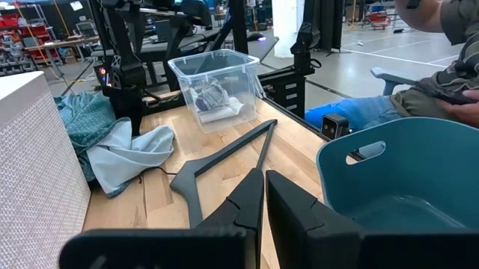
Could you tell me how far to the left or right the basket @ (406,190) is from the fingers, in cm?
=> Right 23.2cm.
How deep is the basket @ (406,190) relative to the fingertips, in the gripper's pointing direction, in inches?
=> 8.2in.
